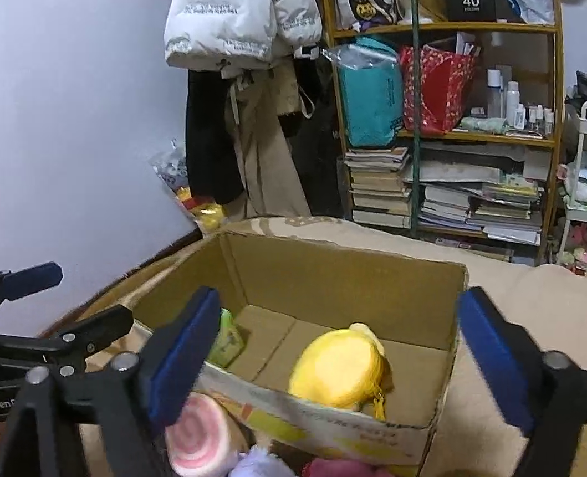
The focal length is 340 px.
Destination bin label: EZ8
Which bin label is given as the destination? EZ8
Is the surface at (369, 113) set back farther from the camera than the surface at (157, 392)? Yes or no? Yes
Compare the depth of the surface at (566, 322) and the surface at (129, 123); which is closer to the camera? The surface at (566, 322)
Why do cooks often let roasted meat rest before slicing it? Resting helps the meat keep more of its juices when it is cut.
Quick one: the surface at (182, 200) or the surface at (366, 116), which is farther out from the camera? The surface at (182, 200)
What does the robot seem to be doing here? Packing items into a box
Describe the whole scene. An open cardboard box sits on a surface with a yellow item and a green item inside, and more colourful items lie in front of it. Dark gripper parts show at the left and right edges. Behind the box are hanging clothes and a shelf holding bags, bottles and stacks of books or papers.
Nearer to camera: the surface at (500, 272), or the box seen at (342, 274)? The box seen at (342, 274)
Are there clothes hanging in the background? Yes, there are
